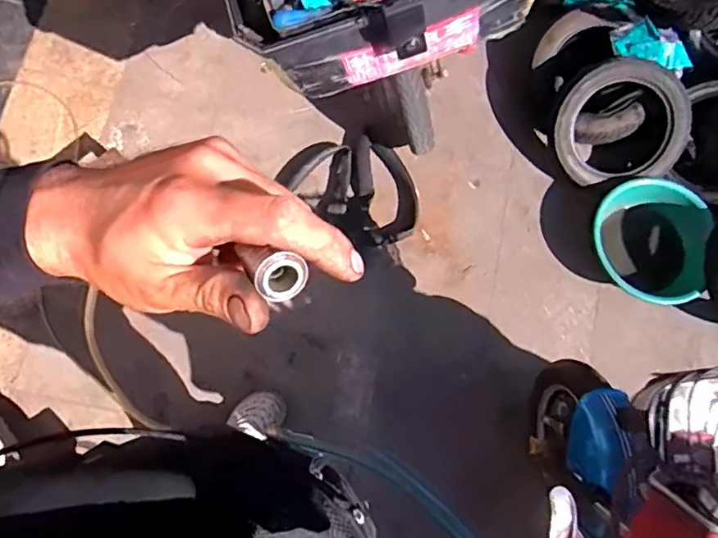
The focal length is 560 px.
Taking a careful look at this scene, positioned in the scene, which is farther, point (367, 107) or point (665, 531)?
point (367, 107)

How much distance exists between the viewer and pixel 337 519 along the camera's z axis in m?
0.475

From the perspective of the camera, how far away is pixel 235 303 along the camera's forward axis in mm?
236

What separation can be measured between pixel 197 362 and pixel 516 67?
1318 mm

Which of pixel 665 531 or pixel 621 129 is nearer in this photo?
pixel 665 531

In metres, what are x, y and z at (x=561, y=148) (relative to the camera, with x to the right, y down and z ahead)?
(0.577, -0.342, 1.601)

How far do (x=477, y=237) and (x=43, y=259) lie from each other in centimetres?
143.6

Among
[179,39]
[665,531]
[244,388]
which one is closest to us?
[665,531]

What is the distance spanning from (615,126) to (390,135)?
2.108ft

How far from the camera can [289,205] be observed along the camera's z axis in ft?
0.770

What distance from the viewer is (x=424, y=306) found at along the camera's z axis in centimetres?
159.1

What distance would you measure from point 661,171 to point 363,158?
32.73 inches

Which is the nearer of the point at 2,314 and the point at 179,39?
the point at 2,314

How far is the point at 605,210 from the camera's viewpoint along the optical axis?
5.133 ft

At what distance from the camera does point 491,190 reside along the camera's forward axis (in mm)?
1644

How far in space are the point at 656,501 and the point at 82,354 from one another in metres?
1.612

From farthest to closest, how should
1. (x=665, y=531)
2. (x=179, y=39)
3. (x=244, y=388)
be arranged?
1. (x=179, y=39)
2. (x=244, y=388)
3. (x=665, y=531)

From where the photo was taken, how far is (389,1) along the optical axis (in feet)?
2.388

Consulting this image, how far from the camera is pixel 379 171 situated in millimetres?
1639

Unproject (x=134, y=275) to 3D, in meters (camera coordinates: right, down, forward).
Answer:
(-0.102, 0.003, 0.256)

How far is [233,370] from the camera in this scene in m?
1.547

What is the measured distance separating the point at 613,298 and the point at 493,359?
1.274ft

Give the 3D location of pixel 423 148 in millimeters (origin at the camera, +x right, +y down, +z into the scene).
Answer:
(167, -310, 1454)
